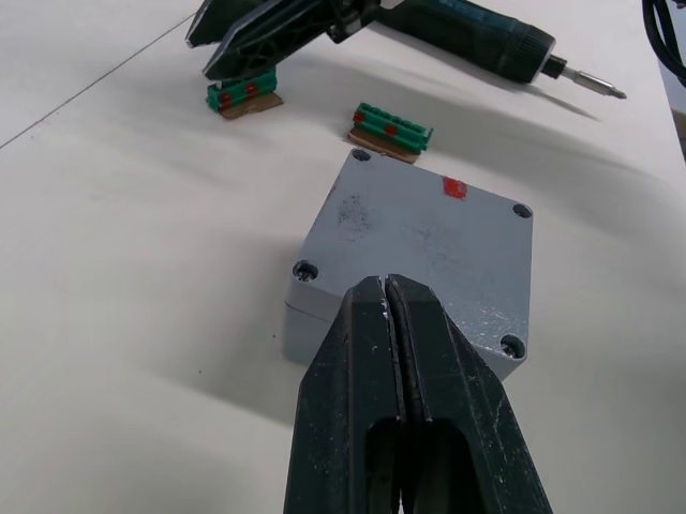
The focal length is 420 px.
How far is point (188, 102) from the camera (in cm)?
26.6
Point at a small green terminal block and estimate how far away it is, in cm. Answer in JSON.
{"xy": [372, 120], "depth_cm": 25.0}
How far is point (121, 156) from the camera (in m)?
0.231
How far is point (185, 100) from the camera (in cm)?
26.7
